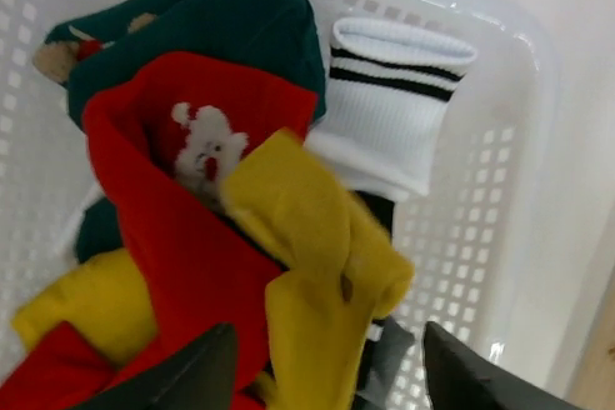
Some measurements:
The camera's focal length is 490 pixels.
Prompt: How far is the white basket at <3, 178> beyond where the jaws currently end, along the gripper axis?
Response: 9.8 cm

Prompt: Looking at the image, is the white basket situated on the gripper's left or right?
Response: left

Prompt: What's the horizontal offset of the mustard yellow sock at <346, 278> from the tool tip in this view?
Response: right by 0.9 cm

Prompt: Is the gripper going to be short of the mustard yellow sock at <346, 278> even after moving 2 cm in the direction it points?
Response: yes

